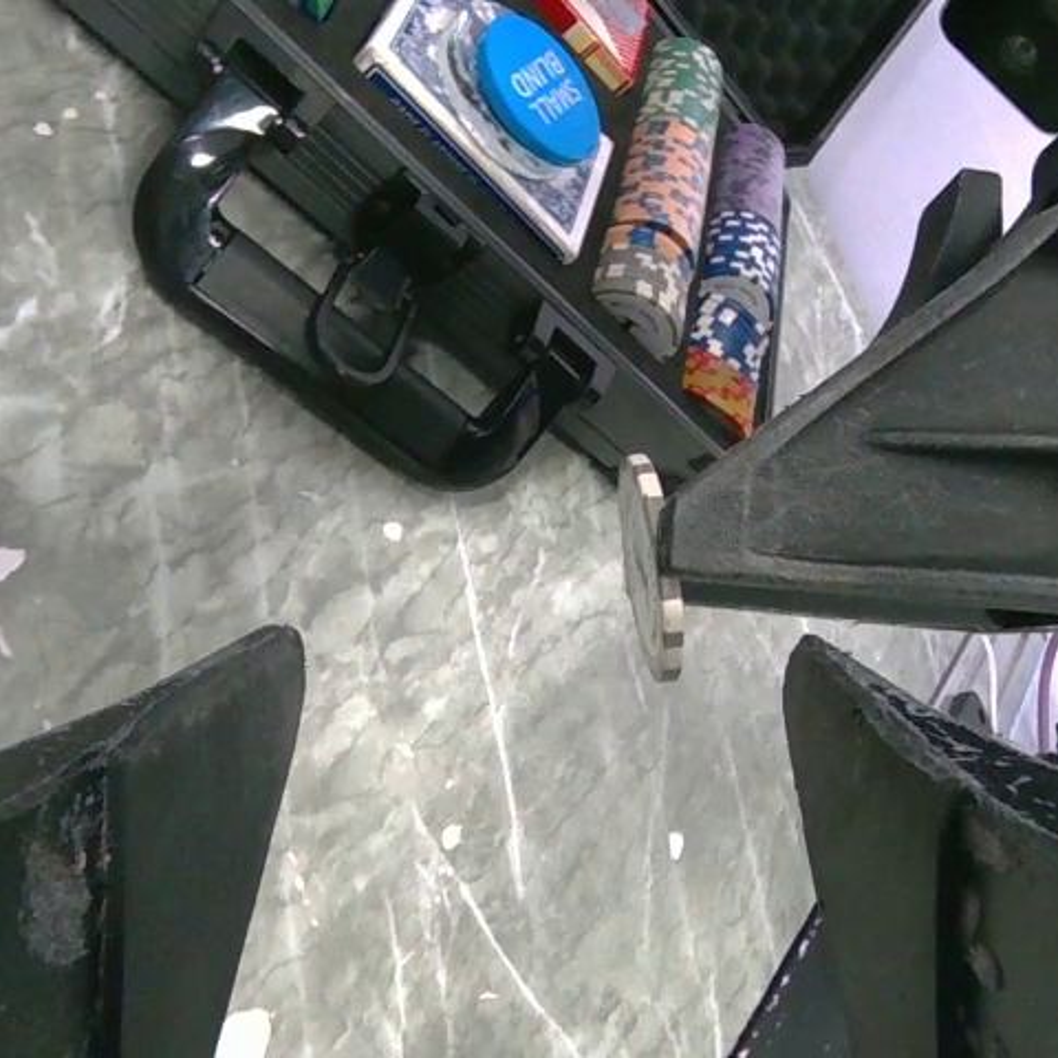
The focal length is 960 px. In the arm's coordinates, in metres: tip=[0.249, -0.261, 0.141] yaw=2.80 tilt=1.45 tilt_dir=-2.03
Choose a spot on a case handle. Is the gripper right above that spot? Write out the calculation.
Case handle: at (452, 450)
Spot straight below the gripper: (166, 786)
Gap right in the picture ≈ 0.056 m
Gap up in the picture ≈ 0.113 m
Picture right, in the arm's axes = (cos(yaw), sin(yaw)) = (cos(2.80), sin(2.80)) = (-0.942, 0.335)
Picture up, in the arm's axes = (-sin(yaw), cos(yaw)) = (-0.335, -0.942)
Move = gap right × picture right + gap up × picture up = 0.056 × (-0.942, 0.335) + 0.113 × (-0.335, -0.942) = (-0.091, -0.088) m
Goal = tip + move = (0.249, -0.261) + (-0.091, -0.088) = (0.158, -0.349) m
Length of the move = √((-0.091)² + (-0.088)²) = 0.127 m
Lined up (within 0.02 m)? 0.127 ≥ 0.02, so no
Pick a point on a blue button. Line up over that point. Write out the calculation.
Blue button: at (536, 93)
Spot straight below the gripper: (166, 786)
Gap right in the picture ≈ 0.031 m
Gap up in the picture ≈ 0.206 m
Picture right, in the arm's axes = (cos(yaw), sin(yaw)) = (cos(2.80), sin(2.80)) = (-0.942, 0.335)
Picture up, in the arm's axes = (-sin(yaw), cos(yaw)) = (-0.335, -0.942)
Move = gap right × picture right + gap up × picture up = 0.031 × (-0.942, 0.335) + 0.206 × (-0.335, -0.942) = (-0.098, -0.184) m
Goal = tip + move = (0.249, -0.261) + (-0.098, -0.184) = (0.151, -0.445) m
Length of the move = √((-0.098)² + (-0.184)²) = 0.208 m
Lined up already (within 0.02 m)? 0.208 ≥ 0.02, so no
